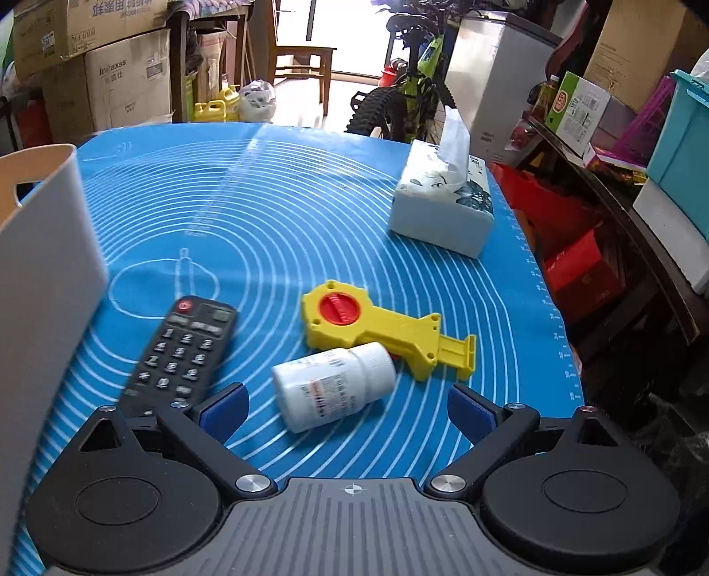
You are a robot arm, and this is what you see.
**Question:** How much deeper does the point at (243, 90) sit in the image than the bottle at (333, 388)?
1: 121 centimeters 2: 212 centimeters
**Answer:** 1: 121 centimeters

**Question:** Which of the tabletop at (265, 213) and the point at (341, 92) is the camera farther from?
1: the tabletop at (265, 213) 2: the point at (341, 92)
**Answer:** 2: the point at (341, 92)

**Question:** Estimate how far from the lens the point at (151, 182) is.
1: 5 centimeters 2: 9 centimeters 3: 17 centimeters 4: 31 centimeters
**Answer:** 4: 31 centimeters

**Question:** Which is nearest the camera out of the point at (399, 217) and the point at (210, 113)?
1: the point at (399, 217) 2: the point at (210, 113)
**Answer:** 1: the point at (399, 217)

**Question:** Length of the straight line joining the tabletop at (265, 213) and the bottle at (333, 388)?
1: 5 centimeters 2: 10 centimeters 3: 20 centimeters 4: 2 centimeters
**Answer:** 3: 20 centimeters

